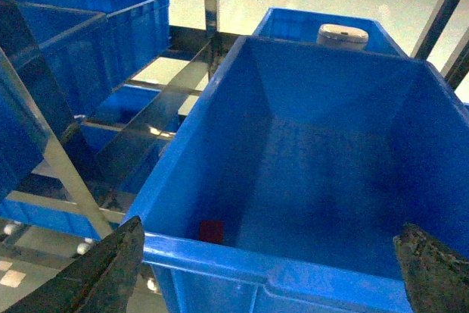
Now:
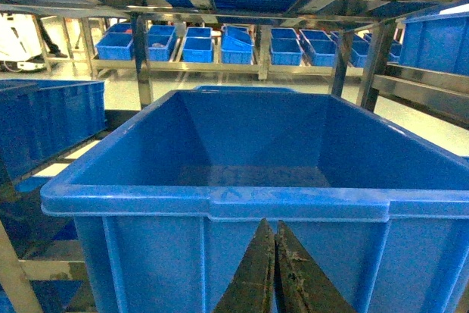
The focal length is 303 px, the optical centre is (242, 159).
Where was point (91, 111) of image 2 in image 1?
[156, 30]
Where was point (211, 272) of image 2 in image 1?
[260, 309]
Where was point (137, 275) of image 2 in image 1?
[196, 295]
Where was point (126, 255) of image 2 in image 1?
[188, 284]
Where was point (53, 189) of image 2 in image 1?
hidden
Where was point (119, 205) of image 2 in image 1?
[185, 264]
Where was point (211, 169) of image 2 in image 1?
[272, 124]
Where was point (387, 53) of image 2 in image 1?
out of view
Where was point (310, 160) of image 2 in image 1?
[379, 128]
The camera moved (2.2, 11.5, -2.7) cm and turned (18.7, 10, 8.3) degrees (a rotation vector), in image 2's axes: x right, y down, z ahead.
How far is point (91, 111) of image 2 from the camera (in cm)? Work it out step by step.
In image 1: (156, 30)
Lens distortion: small
Without the rotation = (156, 30) rotated by (-18.7, -10, -8.3) degrees = (93, 148)
Shift in y = 148 - 111 = 37 px
Pixels from centre = 148 - 159 = -11 px
Depth = (focal length * move down - pixels from centre * move ahead) / shift = (303 * 11.5 - (-11) * (-2.7)) / 37 = (3484.5 - 29.7) / 37 = 3454.8 / 37 = 93.4 cm
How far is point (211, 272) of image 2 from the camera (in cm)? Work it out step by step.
In image 1: (260, 309)
Lens distortion: small
Without the rotation = (260, 309) rotated by (-18.7, -10, -8.3) degrees = (240, 460)
Shift in y = 460 - 272 = 188 px
Pixels from centre = 460 - 159 = 301 px
Depth = (focal length * move down - pixels from centre * move ahead) / shift = (303 * 11.5 - 301 * (-2.7)) / 188 = (3484.5 - (-812.7)) / 188 = 4297.2 / 188 = 22.9 cm
